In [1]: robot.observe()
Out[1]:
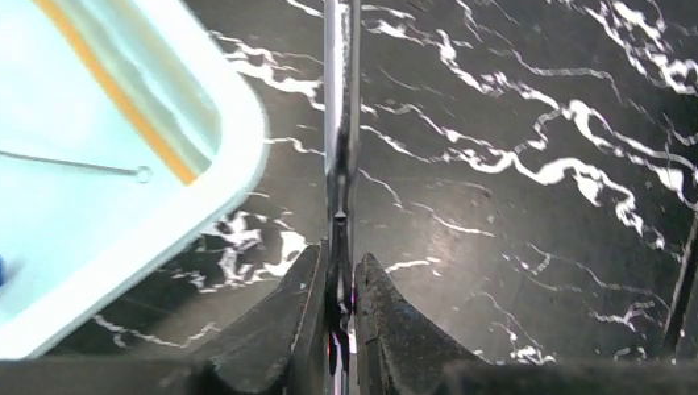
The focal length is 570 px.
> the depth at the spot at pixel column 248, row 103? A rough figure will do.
20cm
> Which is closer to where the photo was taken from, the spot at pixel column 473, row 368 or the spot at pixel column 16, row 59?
the spot at pixel column 473, row 368
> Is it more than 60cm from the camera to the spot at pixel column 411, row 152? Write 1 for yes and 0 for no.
0
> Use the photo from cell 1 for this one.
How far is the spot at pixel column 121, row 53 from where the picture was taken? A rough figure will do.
31cm
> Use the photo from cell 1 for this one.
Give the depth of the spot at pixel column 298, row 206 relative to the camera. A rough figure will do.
34cm
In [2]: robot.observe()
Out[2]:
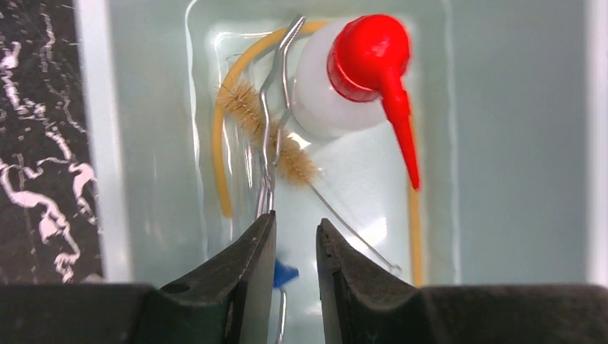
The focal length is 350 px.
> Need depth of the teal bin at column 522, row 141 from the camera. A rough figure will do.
19cm
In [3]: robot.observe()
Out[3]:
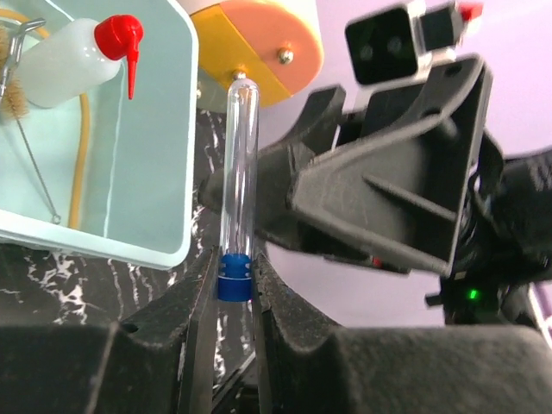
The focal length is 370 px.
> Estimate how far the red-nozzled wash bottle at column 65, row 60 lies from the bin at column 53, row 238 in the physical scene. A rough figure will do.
20cm
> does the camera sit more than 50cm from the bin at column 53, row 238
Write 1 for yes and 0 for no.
0
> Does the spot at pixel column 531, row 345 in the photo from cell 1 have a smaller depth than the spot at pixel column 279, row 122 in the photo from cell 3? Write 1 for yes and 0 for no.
1
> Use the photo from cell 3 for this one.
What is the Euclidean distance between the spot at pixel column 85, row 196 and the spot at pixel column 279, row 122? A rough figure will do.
49cm
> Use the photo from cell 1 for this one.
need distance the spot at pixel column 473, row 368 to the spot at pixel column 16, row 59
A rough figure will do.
37cm
